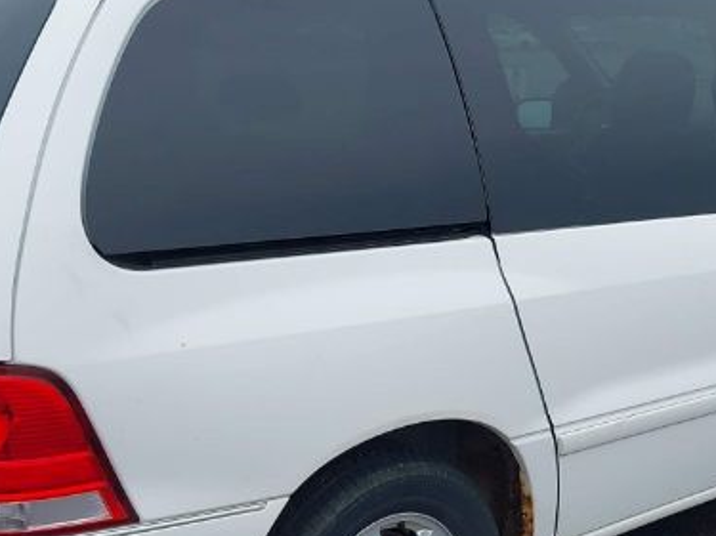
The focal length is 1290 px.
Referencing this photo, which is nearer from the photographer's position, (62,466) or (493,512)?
(62,466)

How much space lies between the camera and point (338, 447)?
268 centimetres

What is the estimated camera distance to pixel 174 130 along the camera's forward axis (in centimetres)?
262

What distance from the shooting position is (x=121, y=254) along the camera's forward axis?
248 cm

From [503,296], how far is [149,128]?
2.95 feet

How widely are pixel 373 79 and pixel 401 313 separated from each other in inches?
21.7

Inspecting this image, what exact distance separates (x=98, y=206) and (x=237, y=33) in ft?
1.75

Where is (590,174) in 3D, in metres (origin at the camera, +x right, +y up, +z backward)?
(0.59, 0.24, -3.27)

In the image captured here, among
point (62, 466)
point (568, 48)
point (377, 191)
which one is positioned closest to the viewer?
point (62, 466)

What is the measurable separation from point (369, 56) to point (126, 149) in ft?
2.20

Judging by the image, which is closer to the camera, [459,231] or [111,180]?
[111,180]

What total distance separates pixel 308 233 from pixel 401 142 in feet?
1.19

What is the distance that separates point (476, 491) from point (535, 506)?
213 mm

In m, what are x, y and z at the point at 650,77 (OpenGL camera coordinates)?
(0.81, 0.53, -3.55)

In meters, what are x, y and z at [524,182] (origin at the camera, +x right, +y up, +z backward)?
(0.40, 0.21, -3.10)

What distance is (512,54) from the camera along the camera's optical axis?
3236 millimetres

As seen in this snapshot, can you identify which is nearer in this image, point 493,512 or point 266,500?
point 266,500

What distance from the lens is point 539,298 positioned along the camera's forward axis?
3033mm

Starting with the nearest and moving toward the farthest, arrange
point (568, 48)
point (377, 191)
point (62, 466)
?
point (62, 466) < point (377, 191) < point (568, 48)

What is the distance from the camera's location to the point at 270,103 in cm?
277

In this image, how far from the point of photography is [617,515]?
11.2 ft

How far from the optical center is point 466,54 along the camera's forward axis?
311cm

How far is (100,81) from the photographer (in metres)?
2.55
